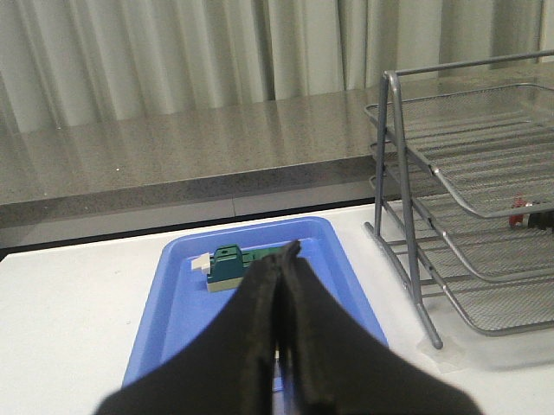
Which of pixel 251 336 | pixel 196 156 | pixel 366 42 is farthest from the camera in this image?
pixel 366 42

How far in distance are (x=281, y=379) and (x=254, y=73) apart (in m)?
1.188

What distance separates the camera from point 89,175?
821 millimetres

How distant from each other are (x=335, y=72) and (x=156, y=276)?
86.3 cm

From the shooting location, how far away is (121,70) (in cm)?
120.8

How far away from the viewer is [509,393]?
15.11 inches

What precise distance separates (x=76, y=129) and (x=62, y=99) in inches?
3.50

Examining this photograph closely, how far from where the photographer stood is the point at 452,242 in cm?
39.1

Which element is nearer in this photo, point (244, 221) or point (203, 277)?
point (203, 277)

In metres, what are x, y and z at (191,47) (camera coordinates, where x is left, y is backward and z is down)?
(0.243, -1.205, -0.399)

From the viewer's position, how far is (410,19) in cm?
121.0

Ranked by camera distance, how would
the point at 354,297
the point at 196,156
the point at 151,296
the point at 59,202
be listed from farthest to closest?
the point at 196,156, the point at 59,202, the point at 151,296, the point at 354,297

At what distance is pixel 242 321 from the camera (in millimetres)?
82

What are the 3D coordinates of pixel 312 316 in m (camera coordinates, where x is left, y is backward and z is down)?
(-0.007, -0.084, 0.025)

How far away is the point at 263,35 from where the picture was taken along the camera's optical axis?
120.6cm

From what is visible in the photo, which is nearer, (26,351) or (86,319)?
(26,351)

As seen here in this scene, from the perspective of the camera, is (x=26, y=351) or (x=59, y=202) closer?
(x=26, y=351)

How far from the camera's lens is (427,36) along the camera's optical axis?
1211 millimetres

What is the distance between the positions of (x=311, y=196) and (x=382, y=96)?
297 millimetres

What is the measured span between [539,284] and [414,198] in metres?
0.184

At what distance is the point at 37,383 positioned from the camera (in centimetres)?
47.0

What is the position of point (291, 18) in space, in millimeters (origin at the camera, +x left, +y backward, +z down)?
(-38, -1194, -476)

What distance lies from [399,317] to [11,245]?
678 millimetres
